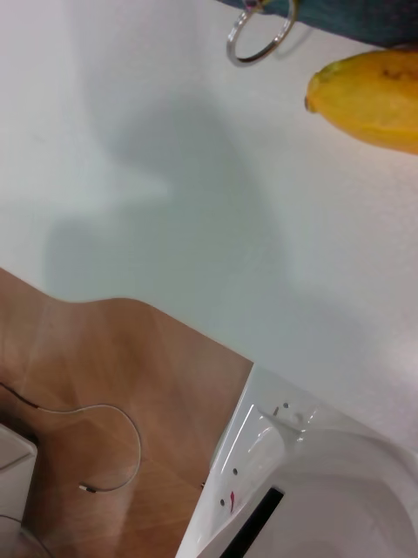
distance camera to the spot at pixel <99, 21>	29cm
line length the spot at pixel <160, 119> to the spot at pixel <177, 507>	126cm
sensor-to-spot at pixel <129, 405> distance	138cm
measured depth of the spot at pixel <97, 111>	30cm
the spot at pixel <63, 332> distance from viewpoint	144cm
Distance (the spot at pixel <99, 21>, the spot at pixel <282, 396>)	65cm
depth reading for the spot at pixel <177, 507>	135cm
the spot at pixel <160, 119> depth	28cm
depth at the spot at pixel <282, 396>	83cm
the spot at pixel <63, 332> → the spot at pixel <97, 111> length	122cm
